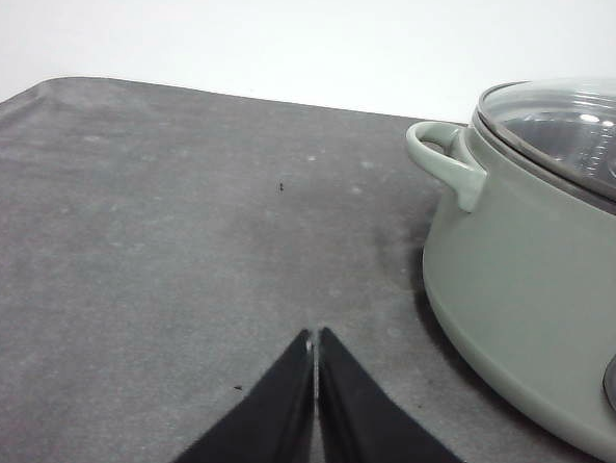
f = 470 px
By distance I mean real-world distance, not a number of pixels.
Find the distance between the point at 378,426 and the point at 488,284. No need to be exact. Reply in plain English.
The distance is about 7 inches.

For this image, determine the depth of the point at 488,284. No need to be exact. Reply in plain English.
It's about 10 inches away.

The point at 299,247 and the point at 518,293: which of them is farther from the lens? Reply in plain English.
The point at 299,247 is the farther one.

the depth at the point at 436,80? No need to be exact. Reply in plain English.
About 28 inches from the camera.

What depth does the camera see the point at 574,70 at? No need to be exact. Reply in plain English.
About 28 inches from the camera.

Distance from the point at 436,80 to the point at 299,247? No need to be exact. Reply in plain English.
About 18 inches, straight-line.

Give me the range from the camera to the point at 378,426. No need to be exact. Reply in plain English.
It's roughly 3 inches from the lens.

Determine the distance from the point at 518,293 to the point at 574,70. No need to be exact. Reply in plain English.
It's about 25 inches.

